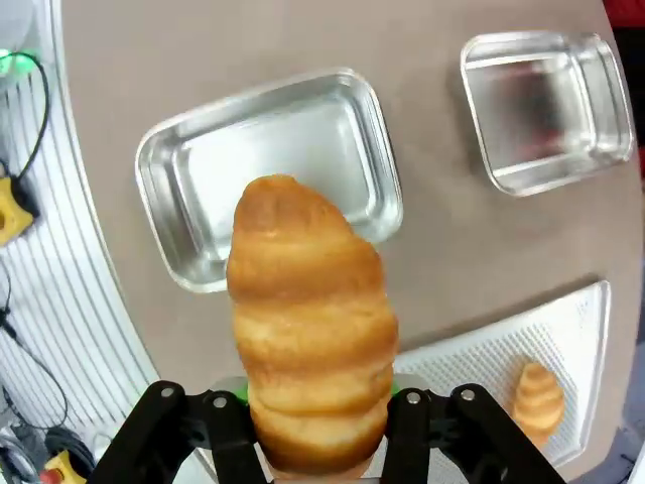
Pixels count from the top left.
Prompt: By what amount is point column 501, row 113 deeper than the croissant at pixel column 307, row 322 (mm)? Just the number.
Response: 205

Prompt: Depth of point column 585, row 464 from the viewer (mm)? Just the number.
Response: 430

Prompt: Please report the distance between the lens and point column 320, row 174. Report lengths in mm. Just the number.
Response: 304

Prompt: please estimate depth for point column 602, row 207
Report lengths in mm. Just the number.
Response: 323

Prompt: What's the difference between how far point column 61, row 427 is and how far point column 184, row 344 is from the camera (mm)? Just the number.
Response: 199

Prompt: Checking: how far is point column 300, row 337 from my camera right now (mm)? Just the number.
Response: 91

